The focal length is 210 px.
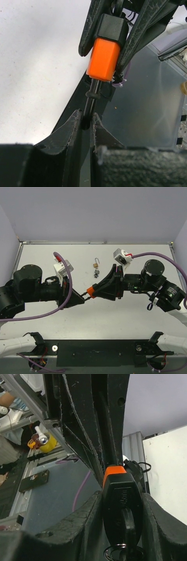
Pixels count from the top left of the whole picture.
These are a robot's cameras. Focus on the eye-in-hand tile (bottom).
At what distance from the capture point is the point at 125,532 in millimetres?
107

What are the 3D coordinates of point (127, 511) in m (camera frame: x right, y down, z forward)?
(0.019, 0.025, 0.114)

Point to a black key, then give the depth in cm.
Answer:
(127,524), 10.7 cm

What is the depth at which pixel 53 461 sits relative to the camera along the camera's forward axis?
3.187ft

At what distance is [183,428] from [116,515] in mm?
708

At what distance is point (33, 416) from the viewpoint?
52.21 inches

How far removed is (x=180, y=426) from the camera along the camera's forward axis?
30.61 inches

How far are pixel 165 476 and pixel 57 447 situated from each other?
0.580 meters

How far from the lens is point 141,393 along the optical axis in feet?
2.272

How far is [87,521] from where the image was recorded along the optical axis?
0.093 meters

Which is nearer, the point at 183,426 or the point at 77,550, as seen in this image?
the point at 77,550

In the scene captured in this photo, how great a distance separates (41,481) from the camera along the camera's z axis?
916 mm

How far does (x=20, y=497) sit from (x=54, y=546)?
3.081ft

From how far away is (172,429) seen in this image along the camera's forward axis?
79.1cm

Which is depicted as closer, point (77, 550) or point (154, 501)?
point (77, 550)

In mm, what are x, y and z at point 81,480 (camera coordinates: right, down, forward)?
(-46, 51, 812)

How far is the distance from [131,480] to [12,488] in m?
2.525

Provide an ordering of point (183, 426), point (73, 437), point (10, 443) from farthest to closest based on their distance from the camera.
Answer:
point (10, 443)
point (183, 426)
point (73, 437)
